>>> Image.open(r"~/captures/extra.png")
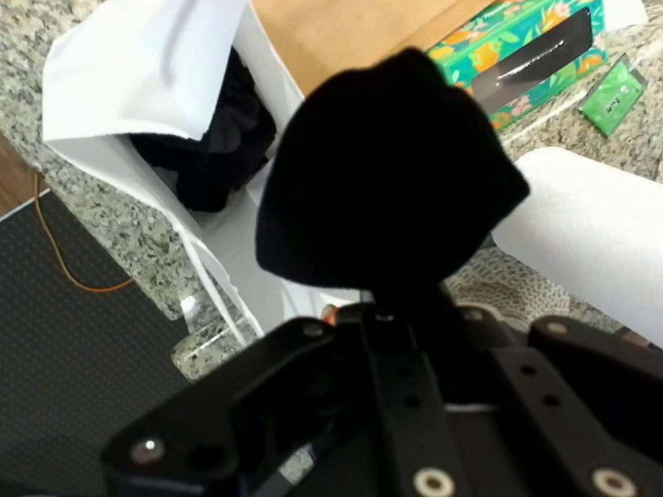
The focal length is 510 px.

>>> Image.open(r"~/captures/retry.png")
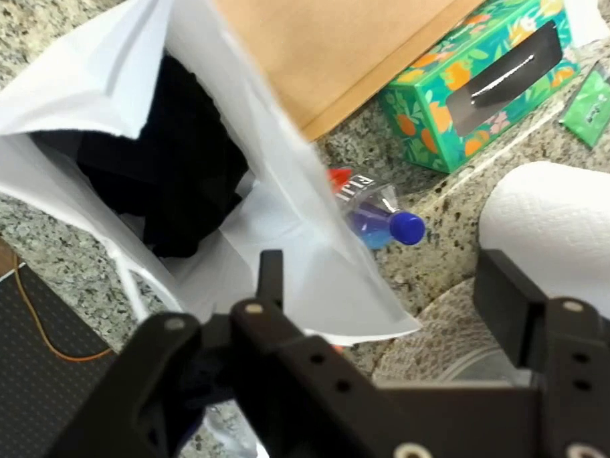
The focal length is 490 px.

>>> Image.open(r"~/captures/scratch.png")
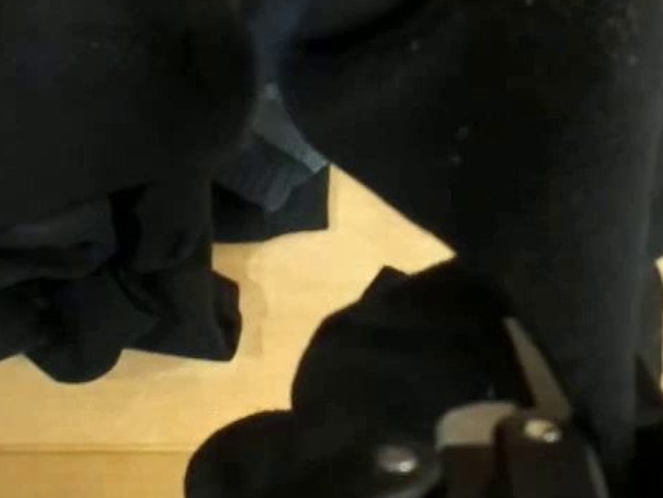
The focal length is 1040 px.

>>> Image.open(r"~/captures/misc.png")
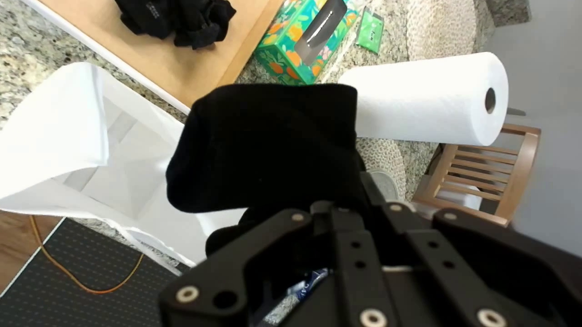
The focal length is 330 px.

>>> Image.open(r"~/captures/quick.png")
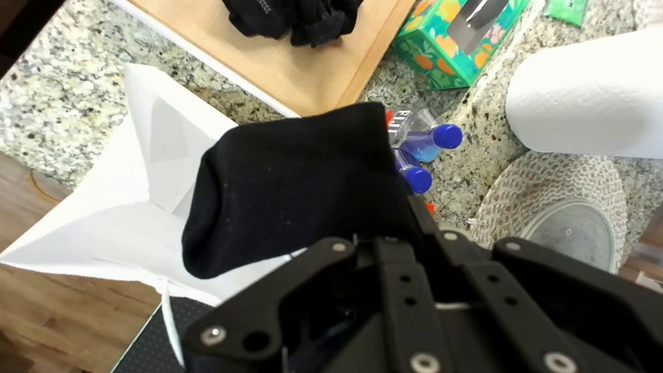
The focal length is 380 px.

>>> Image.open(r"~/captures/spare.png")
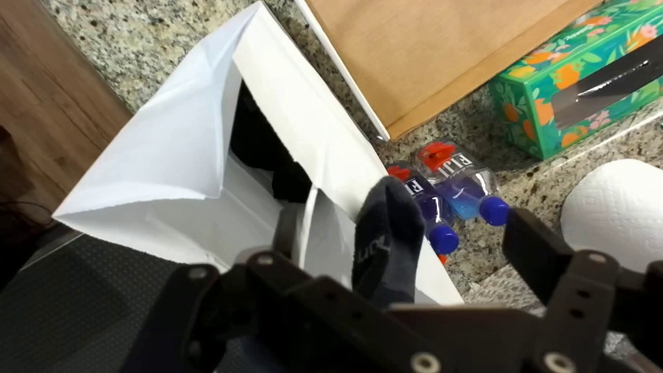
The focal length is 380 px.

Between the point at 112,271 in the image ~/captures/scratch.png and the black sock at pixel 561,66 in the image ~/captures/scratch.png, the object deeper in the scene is the point at 112,271 in the image ~/captures/scratch.png.
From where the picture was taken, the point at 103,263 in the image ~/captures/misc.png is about 1364 mm away.
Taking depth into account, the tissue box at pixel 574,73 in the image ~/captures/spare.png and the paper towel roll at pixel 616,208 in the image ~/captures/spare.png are 171 mm apart.
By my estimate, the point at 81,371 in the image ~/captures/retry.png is 1437 mm from the camera.
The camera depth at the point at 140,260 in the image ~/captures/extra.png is 625 mm.
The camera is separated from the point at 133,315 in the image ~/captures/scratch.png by 317 mm.
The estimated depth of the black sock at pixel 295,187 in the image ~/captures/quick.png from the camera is 153 mm.
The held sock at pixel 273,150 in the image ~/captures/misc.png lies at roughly 149 mm from the camera.
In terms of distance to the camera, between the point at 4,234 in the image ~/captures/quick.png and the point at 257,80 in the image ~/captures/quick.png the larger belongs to the point at 4,234 in the image ~/captures/quick.png.
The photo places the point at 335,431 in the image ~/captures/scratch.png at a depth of 152 mm.
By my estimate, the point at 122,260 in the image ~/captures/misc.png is 1411 mm from the camera.
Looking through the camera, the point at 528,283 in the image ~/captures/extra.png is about 760 mm away.
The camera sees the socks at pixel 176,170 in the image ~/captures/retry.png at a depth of 491 mm.
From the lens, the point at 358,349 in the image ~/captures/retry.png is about 580 mm away.
